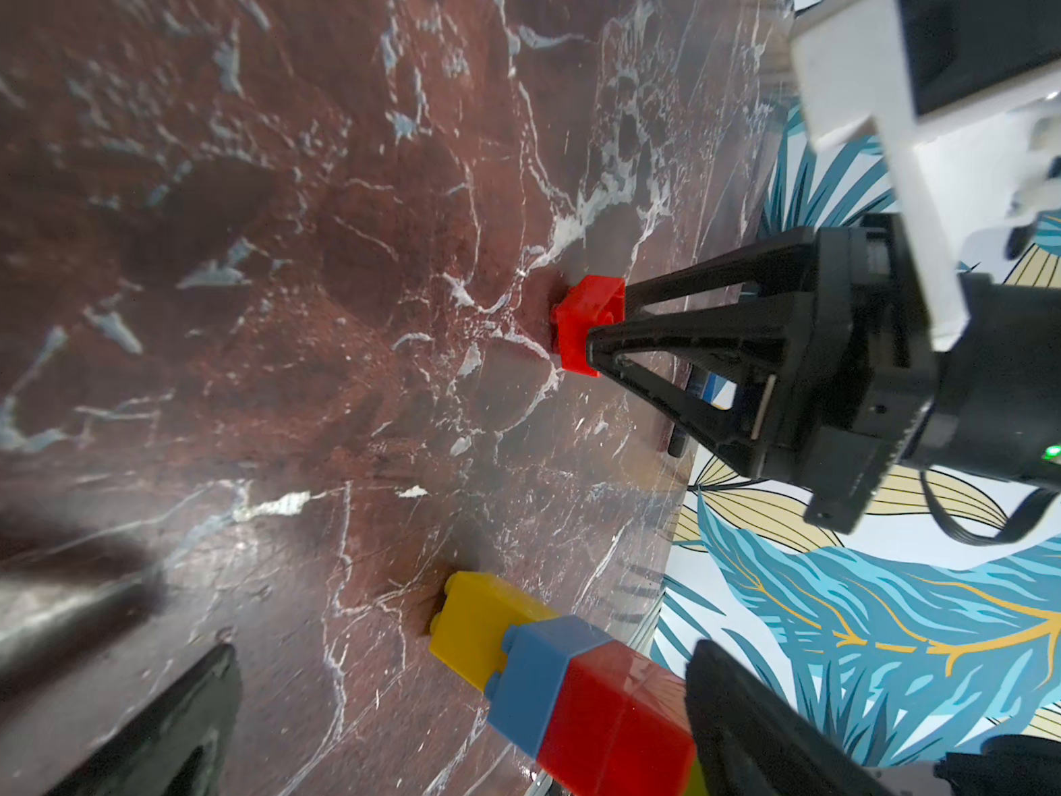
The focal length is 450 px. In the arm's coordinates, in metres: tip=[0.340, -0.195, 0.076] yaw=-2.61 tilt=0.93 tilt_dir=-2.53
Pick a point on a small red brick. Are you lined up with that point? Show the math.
Small red brick: pixel (585, 326)
Spot straight below the gripper: (300, 545)
Gap right in the picture: about 0.134 m
Gap up in the picture: about 0.035 m
Picture right, in the arm's axes = (cos(yaw), sin(yaw)) = (cos(-2.61), sin(-2.61)) = (-0.862, -0.507)
Picture up, in the arm's axes = (-sin(yaw), cos(yaw)) = (0.507, -0.862)
Move = gap right * picture right + gap up * picture up = 0.134 * (-0.862, -0.507) + 0.035 * (0.507, -0.862) = (-0.098, -0.098) m
Goal = tip + move = (0.340, -0.195) + (-0.098, -0.098) = (0.242, -0.293) m
Distance to move = sqrt((-0.098)^2 + (-0.098)^2) = 0.139 m
Lined up (within 0.02 m)? 0.139 >= 0.02, so no
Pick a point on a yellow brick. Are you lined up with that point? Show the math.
Yellow brick: pixel (475, 624)
Spot straight below the gripper: (300, 545)
Gap right in the picture: about 0.055 m
Gap up in the picture: about -0.061 m
Picture right, in the arm's axes = (cos(yaw), sin(yaw)) = (cos(-2.61), sin(-2.61)) = (-0.862, -0.507)
Picture up, in the arm's axes = (-sin(yaw), cos(yaw)) = (0.507, -0.862)
Move = gap right * picture right + gap up * picture up = 0.055 * (-0.862, -0.507) + (-0.061) * (0.507, -0.862) = (-0.078, 0.025) m
Goal = tip + move = (0.340, -0.195) + (-0.078, 0.025) = (0.262, -0.170) m
Distance to move = sqrt((-0.078)^2 + 0.025^2) = 0.082 m
Lined up (within 0.02 m)? 0.082 >= 0.02, so no
